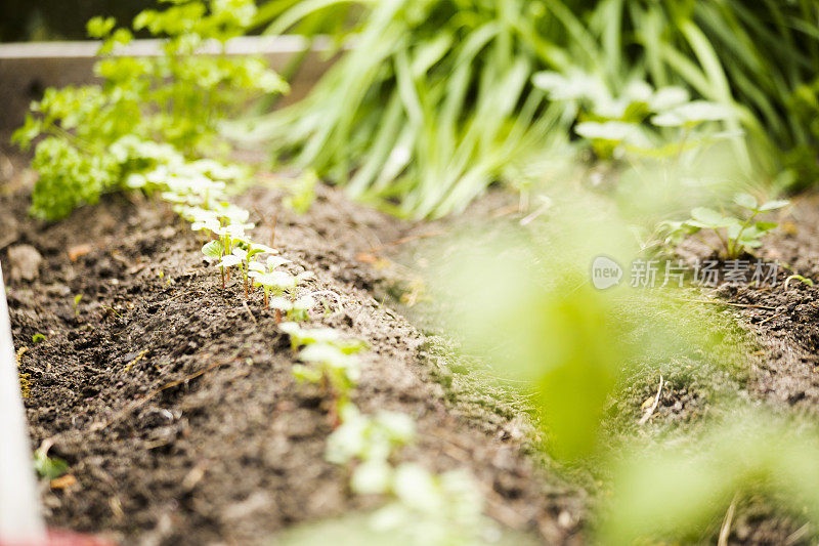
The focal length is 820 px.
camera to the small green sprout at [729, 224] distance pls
79.6 cm

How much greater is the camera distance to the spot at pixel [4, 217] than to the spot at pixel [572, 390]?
31.5 cm

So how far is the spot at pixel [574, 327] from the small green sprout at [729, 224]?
18.3 cm

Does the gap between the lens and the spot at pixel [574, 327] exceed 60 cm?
yes

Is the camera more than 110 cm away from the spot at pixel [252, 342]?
no

